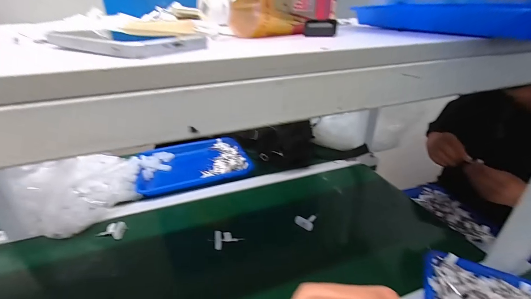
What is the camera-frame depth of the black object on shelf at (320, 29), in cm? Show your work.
Edges: (303, 28), (336, 28)
Physical size across the line of sight ≈ 3.9 cm
Size in pixels = 336 − 303 = 33 px
Focal length ≈ 270 px
Depth = focal length × physical size / size in pixels = 270 × 3.9 / 33 = 31.9 cm
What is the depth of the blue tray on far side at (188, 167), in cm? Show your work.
Edges: (136, 185), (251, 159)
Physical size across the line of sight ≈ 37.5 cm
Size in pixels = √((251 − 136)² + (185 − 159)²) = 118 px
Depth = focal length × physical size / size in pixels = 270 × 37.5 / 118 = 85.8 cm
